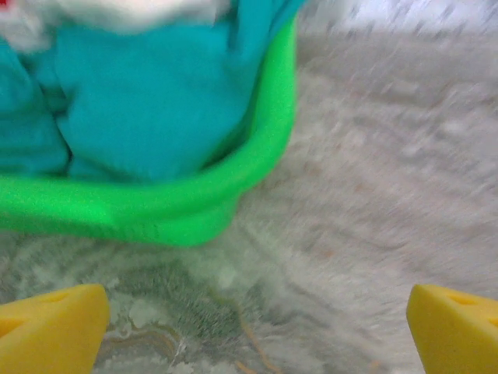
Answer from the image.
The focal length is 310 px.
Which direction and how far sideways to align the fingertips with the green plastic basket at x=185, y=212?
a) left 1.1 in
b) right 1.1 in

a

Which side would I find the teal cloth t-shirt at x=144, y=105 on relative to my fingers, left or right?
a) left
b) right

a

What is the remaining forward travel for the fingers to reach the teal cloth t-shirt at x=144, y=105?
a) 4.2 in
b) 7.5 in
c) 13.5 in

a

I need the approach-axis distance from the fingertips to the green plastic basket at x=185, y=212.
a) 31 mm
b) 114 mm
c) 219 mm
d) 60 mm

a

